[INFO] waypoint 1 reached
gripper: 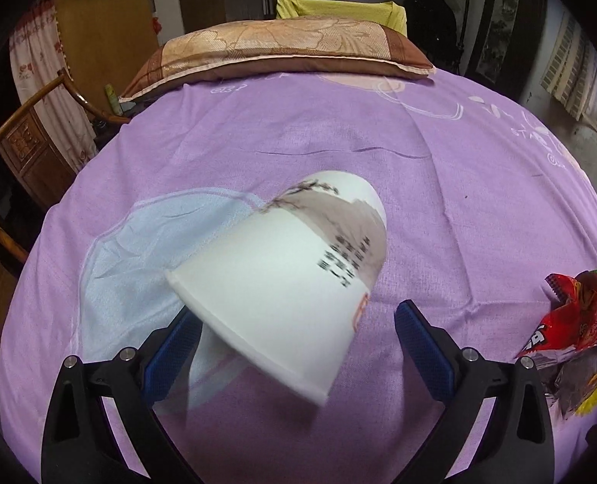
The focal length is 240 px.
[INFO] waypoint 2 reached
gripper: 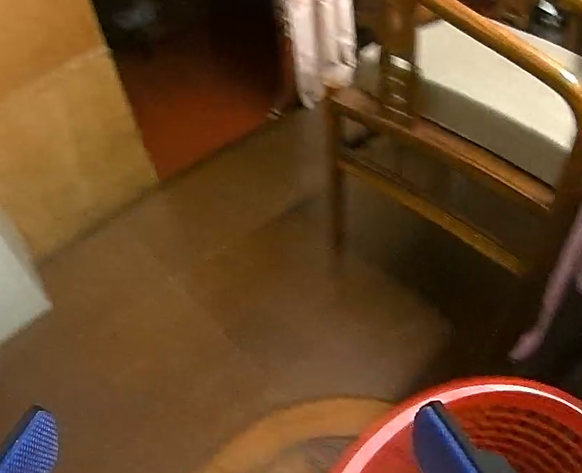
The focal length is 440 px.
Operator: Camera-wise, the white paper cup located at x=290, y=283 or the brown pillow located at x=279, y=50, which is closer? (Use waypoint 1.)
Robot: white paper cup
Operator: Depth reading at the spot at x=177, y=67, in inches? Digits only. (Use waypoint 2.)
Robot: 89.6
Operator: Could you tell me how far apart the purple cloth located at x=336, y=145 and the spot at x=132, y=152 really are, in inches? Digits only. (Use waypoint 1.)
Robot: 8.3
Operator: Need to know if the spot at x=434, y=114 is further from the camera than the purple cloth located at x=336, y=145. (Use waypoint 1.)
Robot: Yes.
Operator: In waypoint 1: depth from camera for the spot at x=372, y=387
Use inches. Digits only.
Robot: 3.5
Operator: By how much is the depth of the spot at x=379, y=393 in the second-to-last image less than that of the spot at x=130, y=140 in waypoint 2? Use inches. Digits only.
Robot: 50.2
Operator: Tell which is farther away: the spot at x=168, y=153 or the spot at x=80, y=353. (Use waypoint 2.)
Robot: spot at x=168, y=153
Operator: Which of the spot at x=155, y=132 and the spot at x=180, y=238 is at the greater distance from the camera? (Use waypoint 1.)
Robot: spot at x=155, y=132
